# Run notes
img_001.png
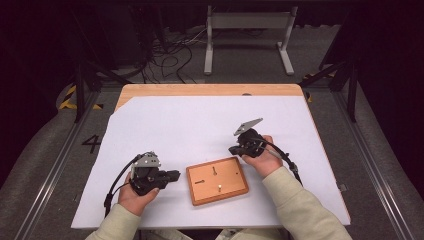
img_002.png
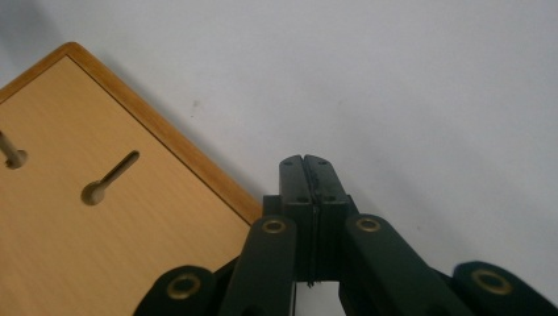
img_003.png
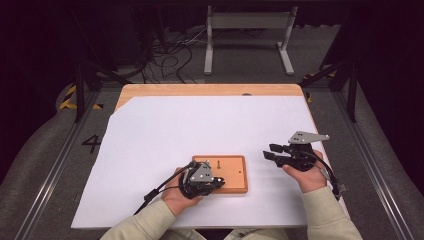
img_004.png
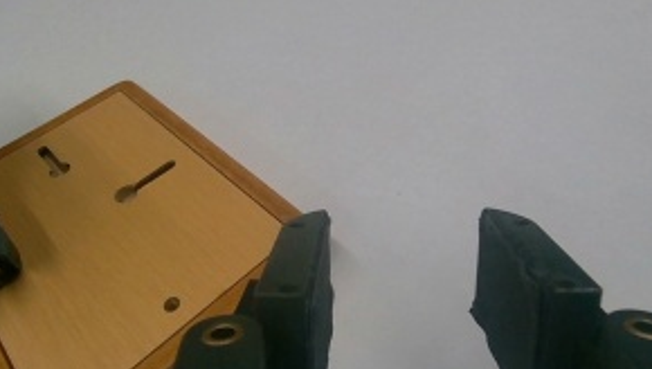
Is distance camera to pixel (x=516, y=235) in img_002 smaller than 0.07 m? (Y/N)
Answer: N
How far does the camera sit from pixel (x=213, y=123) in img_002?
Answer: 0.154 m
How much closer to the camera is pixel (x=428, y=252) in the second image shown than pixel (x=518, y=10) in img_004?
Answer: 0.178 m
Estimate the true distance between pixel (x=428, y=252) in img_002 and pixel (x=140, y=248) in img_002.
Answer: 0.126 m
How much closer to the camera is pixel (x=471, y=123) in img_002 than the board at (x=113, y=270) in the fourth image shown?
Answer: 0.059 m
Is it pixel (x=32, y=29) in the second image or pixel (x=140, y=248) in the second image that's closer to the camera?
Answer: pixel (x=140, y=248) in the second image
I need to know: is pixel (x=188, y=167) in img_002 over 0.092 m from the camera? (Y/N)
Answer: Y
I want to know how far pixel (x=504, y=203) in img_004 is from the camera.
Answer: 0.207 m
